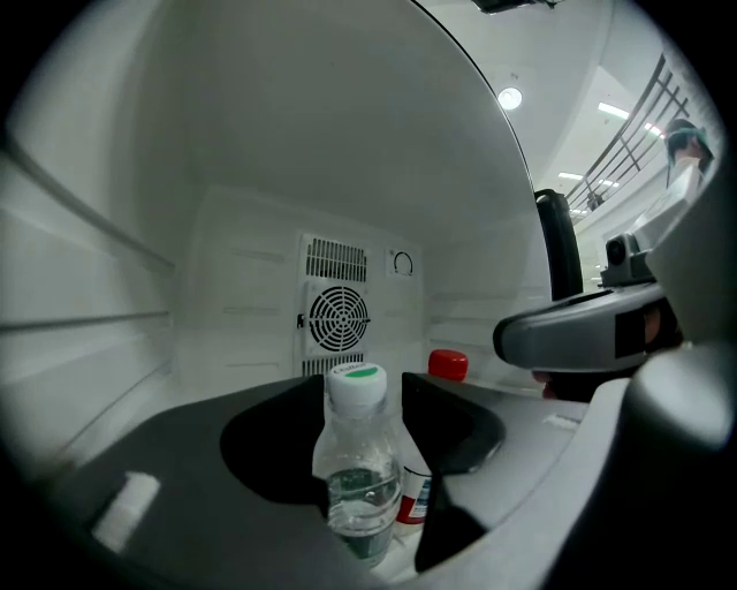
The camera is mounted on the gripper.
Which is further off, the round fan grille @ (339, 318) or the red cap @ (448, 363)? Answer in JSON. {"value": "round fan grille"}
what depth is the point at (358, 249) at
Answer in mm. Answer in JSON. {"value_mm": 230}
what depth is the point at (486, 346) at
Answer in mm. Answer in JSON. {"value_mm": 216}
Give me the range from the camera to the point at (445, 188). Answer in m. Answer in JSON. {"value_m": 0.164}
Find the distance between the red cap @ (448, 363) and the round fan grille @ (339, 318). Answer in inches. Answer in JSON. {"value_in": 4.9}
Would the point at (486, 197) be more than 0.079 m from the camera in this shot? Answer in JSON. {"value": true}
